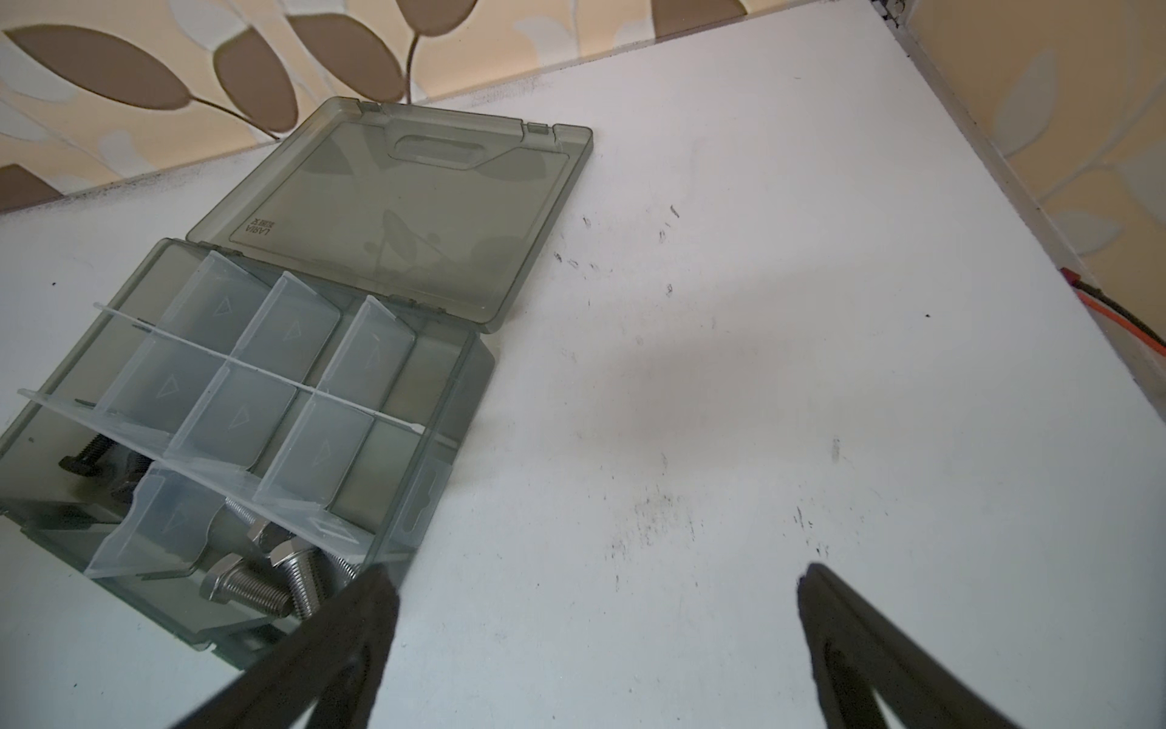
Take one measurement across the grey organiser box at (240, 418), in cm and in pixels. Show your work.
Actual size ~ 42.8 cm
Endpoints: (153, 619), (379, 103)
Apparent size = sqrt((379 - 153)**2 + (619 - 103)**2) = 563 px
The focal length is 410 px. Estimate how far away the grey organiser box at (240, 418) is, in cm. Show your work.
Distance = focal length * actual size / apparent size = 410 * 42.8 / 563 = 31.2 cm
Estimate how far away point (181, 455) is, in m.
0.246
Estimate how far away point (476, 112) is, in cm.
39.3
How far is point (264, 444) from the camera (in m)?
0.294
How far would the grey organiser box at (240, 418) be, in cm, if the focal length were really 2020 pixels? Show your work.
Distance = focal length * actual size / apparent size = 2020 * 42.8 / 563 = 153.6 cm
